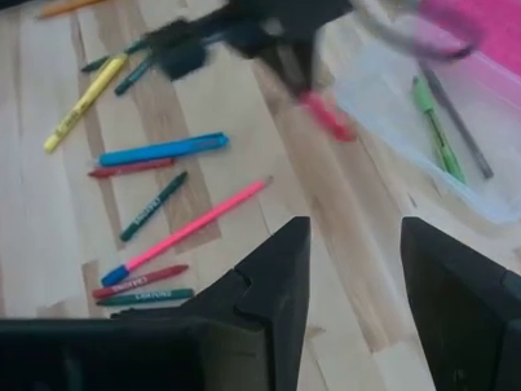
Input: Reading the camera's view from left to right, is the gripper reached before the black clipped pen at <435, 84>?
Output: Yes.
Input: If you cut the photo in half but wanted to keep the green pen at <170, 189>, which half would you throw away, left or right?
Output: Right.
Input: Treating the image as a 2D array with row 0 at the bottom, is the black clipped pen at <435, 84> in a lower-numbered row than the green pen at <170, 189>?
Output: No.
